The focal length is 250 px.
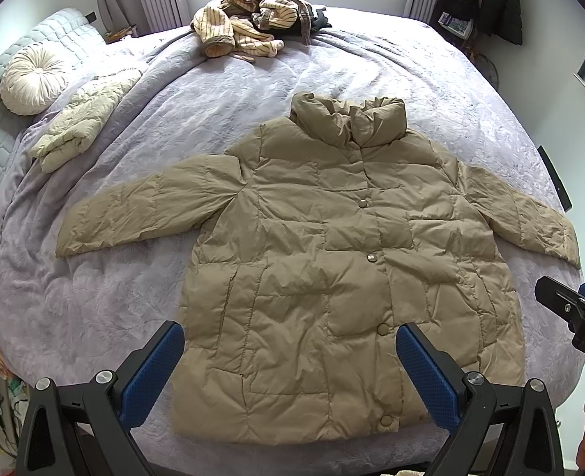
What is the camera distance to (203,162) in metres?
0.427

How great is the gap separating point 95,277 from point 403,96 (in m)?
0.818

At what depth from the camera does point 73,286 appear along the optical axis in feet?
1.143

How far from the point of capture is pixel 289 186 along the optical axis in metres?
0.407

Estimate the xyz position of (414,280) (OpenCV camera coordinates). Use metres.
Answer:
(0.167, 0.057, 0.314)

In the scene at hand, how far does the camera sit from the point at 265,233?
363 millimetres

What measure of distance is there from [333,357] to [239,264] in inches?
6.93

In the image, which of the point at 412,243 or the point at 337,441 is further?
the point at 412,243

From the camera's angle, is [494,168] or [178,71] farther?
[178,71]

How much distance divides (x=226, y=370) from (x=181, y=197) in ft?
0.923

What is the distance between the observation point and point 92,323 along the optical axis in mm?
322

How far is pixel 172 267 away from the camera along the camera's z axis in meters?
0.365

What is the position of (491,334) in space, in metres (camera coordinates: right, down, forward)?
(0.302, 0.140, 0.275)

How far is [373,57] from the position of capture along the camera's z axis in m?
0.632

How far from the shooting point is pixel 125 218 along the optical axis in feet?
1.278

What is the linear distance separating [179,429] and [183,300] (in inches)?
6.98

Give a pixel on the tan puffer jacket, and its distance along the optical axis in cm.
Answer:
(326, 257), 33.4 cm

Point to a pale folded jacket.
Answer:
(81, 121)

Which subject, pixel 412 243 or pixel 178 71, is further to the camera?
pixel 178 71
